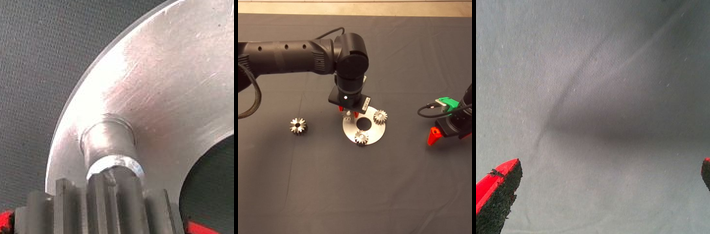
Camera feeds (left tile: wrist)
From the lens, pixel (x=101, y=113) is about 11.4 cm away.
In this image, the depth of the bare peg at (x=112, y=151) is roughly 10.3 cm.
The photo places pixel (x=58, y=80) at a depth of 11.8 cm.
